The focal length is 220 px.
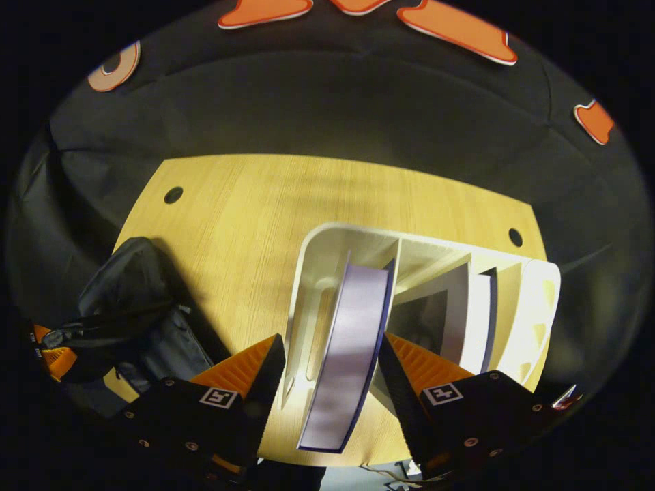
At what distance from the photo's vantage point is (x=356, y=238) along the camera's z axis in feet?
0.680

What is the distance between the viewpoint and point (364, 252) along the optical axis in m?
0.234

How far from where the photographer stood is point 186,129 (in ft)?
1.149

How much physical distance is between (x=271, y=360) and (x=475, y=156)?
49.3cm

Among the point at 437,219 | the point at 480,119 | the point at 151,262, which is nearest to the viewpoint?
the point at 480,119

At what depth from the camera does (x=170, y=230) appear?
0.395m

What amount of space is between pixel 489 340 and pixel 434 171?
0.446 meters

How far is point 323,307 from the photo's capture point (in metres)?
0.331

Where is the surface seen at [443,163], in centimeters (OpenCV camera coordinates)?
(25.1, -20.3, 39.5)

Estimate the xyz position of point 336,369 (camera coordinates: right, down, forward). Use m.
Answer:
(0.006, 0.090, 0.119)

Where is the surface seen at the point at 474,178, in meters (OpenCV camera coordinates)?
(0.348, -0.183, 0.413)

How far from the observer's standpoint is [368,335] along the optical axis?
0.132m

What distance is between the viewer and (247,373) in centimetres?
8.9

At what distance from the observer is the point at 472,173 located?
397 millimetres

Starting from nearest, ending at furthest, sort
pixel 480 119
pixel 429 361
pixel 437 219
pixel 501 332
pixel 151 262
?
pixel 429 361 < pixel 501 332 < pixel 480 119 < pixel 151 262 < pixel 437 219

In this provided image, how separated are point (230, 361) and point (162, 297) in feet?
0.939

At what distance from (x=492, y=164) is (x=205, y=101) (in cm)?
59.1

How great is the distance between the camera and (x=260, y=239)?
1.261 ft

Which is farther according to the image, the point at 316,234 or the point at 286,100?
the point at 286,100

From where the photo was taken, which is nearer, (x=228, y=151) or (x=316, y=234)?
(x=316, y=234)

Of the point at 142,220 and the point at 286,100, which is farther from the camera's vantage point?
the point at 142,220

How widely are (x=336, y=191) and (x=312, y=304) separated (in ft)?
0.824

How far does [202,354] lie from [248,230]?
0.852ft
